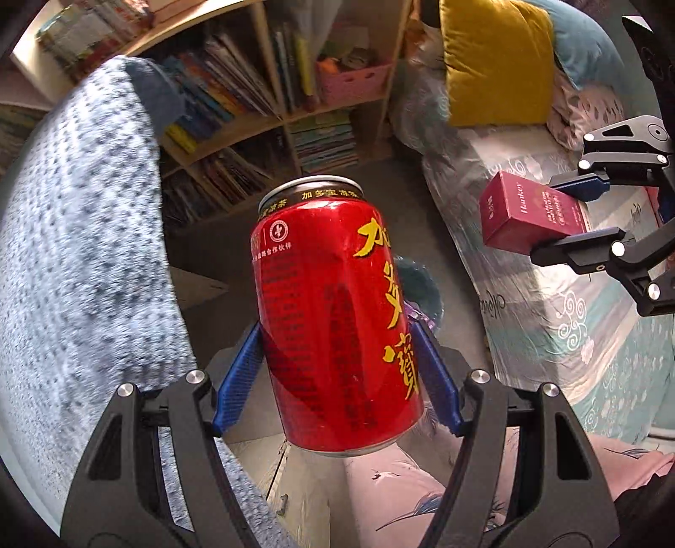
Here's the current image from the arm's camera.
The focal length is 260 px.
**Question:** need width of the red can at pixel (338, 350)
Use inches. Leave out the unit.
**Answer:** 2.1

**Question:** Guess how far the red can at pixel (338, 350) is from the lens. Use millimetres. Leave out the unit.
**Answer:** 79

